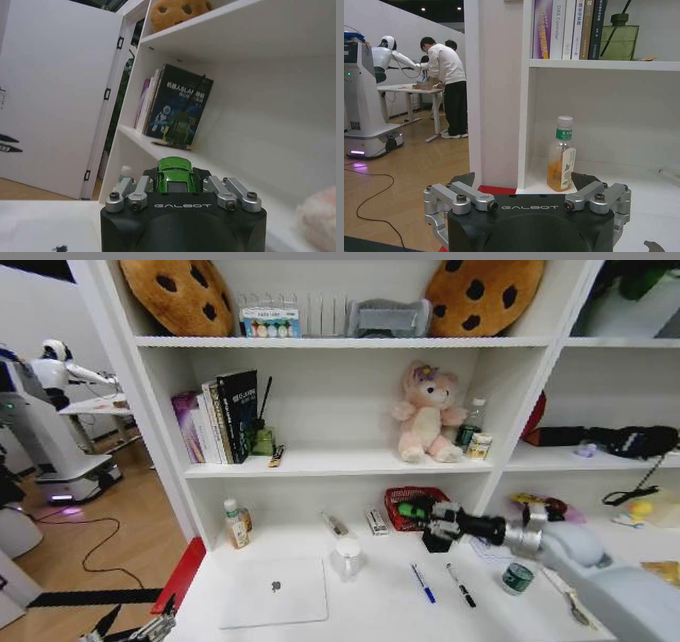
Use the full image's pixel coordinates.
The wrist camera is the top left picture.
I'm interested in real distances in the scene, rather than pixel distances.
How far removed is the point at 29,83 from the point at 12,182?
3.670 feet

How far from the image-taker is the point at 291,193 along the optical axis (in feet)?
1.50

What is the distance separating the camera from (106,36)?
2.16 metres

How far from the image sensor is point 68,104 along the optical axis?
2.19 meters

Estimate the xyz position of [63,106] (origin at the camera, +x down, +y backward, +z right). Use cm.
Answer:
(-23.4, -219.0, -108.9)

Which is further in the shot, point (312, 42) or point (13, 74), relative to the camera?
point (13, 74)

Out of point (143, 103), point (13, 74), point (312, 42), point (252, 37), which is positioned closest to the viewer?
point (312, 42)

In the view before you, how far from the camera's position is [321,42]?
406 millimetres

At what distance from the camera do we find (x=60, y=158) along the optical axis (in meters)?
2.26

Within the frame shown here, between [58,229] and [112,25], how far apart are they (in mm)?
2088

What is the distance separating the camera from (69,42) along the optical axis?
6.948ft

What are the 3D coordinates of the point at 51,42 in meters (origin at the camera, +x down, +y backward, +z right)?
(-0.892, -2.097, -1.172)

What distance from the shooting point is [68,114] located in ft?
7.25

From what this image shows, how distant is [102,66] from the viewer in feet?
7.20

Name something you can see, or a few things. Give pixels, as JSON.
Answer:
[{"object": "green toy car", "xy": [174, 178]}]

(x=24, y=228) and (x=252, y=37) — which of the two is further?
(x=24, y=228)

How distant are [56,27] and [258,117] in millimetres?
2283

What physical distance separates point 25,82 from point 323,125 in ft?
8.20
